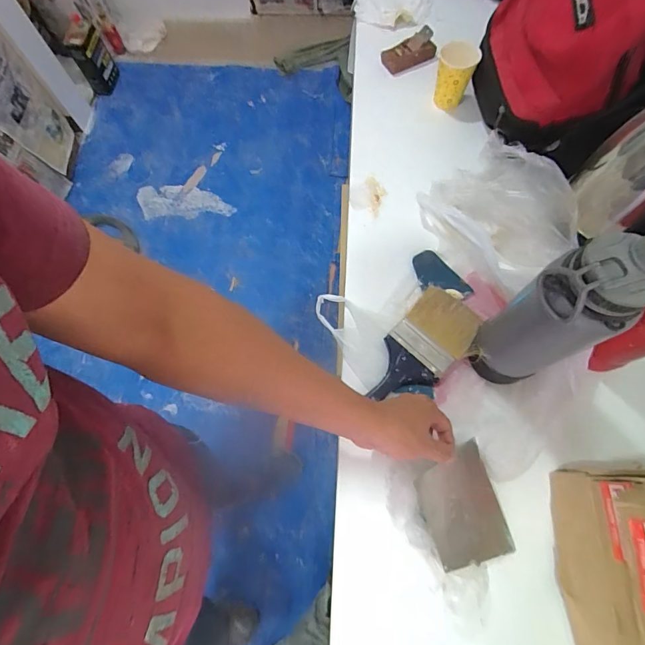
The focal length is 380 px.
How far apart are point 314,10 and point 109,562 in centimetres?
227.4

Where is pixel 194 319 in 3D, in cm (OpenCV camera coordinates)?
(-11.0, -0.3, 33.6)

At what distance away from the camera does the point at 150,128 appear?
5.595 ft

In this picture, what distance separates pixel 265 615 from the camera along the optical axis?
3.539 feet

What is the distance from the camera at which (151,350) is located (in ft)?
1.064

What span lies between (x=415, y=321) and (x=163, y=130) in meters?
1.649

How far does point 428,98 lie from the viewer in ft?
2.422

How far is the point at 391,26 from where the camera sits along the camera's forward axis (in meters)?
0.806

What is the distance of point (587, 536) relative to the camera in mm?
443

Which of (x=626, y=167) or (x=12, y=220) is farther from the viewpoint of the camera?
(x=626, y=167)

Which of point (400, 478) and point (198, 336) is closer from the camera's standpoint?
point (198, 336)

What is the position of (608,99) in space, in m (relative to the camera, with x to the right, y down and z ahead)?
(0.422, -0.329, 0.559)

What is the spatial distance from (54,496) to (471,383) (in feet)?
1.627

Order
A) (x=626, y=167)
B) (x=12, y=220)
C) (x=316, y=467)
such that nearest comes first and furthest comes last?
(x=12, y=220) < (x=626, y=167) < (x=316, y=467)

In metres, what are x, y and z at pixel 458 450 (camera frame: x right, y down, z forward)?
(0.173, 0.162, 0.486)

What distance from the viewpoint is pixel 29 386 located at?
20.3cm

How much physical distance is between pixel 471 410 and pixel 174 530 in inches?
15.64

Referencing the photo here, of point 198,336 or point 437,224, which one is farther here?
point 437,224

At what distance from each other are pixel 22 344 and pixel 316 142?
5.528ft

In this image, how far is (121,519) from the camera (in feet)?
0.842

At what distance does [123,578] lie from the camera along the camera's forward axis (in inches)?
9.75

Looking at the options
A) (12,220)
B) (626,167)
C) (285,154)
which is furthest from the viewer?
(285,154)

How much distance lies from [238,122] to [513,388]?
162.9 centimetres
